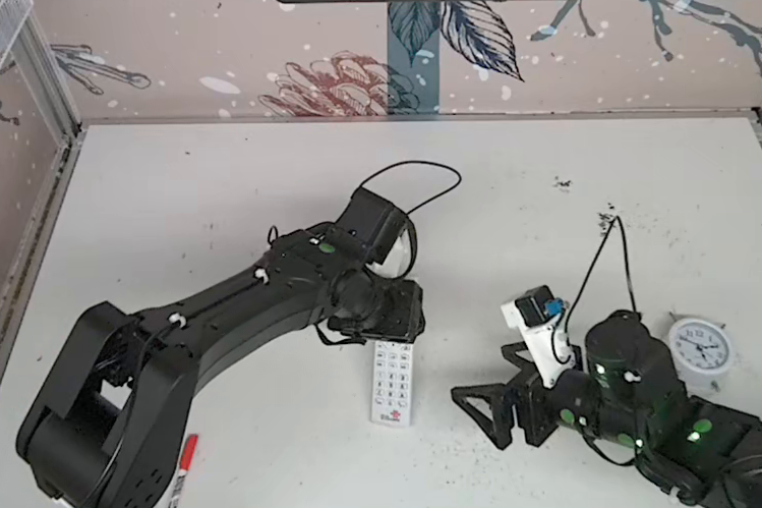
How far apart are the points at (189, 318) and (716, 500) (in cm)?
44.7
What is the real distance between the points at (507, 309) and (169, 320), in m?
0.35
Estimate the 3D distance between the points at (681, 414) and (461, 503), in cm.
31.0
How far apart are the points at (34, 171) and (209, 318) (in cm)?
82.9
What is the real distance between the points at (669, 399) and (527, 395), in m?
0.13
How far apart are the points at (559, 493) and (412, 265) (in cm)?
32.7
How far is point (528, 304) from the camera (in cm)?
72.0
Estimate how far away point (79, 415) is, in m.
0.49
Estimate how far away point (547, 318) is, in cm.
72.2
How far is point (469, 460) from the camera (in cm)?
87.7
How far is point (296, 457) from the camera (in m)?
0.88
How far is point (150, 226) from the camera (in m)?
1.12
